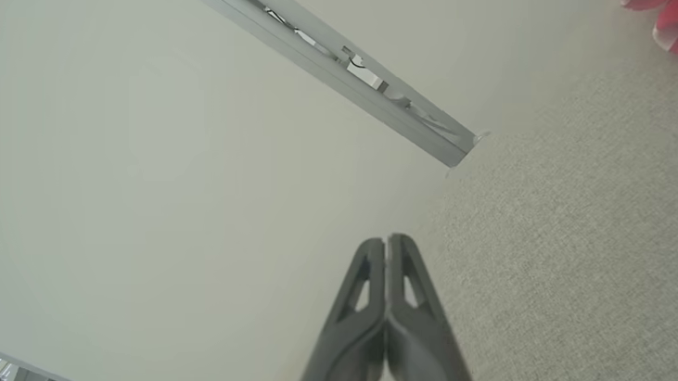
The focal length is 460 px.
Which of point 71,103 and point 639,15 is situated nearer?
point 639,15

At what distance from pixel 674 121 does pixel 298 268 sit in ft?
2.470

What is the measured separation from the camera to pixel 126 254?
0.918 meters

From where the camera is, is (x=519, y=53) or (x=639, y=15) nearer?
(x=639, y=15)

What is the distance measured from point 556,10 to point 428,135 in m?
0.264

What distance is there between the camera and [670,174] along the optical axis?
0.661 feet

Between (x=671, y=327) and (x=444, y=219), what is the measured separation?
23.9 cm

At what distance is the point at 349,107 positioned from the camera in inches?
29.48

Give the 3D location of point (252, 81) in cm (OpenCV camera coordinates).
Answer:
(-13.6, -17.3, 74.9)

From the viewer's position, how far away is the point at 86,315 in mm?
998

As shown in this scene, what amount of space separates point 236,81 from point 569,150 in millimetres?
580

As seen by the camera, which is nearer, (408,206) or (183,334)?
(408,206)

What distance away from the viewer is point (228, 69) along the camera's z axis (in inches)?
29.31

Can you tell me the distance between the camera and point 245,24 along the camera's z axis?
0.712 meters

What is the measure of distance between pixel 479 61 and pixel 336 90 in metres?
0.227

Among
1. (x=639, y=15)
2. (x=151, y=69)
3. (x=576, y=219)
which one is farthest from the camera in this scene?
(x=151, y=69)

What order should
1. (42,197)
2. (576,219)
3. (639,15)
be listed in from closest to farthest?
(576,219) → (639,15) → (42,197)

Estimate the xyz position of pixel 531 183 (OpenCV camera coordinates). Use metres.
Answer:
(0.132, -0.005, 0.301)

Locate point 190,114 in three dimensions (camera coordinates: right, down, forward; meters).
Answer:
(-0.243, -0.124, 0.782)

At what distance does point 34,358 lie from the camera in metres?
1.070

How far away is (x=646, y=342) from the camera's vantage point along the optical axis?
0.169m

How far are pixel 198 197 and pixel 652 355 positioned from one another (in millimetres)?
782

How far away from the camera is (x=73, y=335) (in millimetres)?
1029
